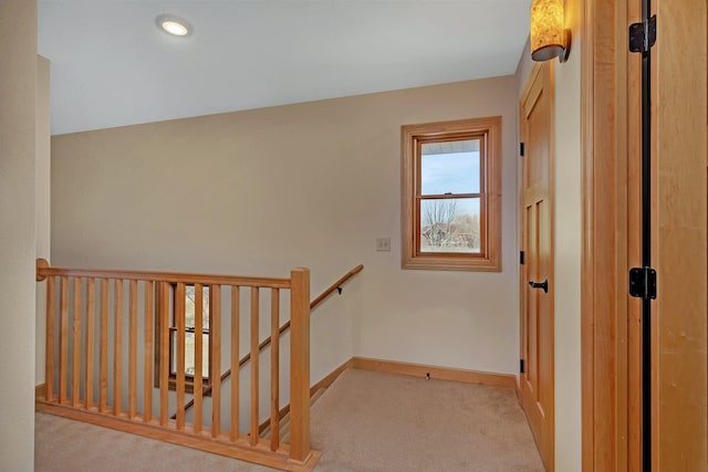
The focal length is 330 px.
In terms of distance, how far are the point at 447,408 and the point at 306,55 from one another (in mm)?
2643

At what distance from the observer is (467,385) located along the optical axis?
2.52m

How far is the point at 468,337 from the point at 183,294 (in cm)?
206

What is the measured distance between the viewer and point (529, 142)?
6.65 ft

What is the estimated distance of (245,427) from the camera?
3170mm

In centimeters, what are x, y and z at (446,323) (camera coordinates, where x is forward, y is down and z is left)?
(264, 70, -74)

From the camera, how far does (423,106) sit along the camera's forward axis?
2.71 metres

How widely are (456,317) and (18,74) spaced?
8.89ft

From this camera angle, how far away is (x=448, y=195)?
2.72m

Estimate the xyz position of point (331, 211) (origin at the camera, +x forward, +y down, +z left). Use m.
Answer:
(2.96, -0.22, 0.20)

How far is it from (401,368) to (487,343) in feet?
2.36

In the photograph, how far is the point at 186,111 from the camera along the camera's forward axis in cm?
328

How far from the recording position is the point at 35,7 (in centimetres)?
106

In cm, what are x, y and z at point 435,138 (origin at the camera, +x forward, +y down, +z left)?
(274, -81, -68)

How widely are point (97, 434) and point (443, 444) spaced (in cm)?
193

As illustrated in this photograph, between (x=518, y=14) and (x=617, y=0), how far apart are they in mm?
1146

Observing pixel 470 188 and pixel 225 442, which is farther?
pixel 470 188

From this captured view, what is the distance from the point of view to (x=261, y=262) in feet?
10.5

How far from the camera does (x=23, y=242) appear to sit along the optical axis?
3.50ft

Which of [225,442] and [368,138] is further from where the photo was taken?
[368,138]

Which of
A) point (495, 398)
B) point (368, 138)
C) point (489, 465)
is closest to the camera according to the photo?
point (489, 465)

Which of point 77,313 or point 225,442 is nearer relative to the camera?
point 225,442

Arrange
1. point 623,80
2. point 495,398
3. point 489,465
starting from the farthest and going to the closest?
point 495,398, point 489,465, point 623,80
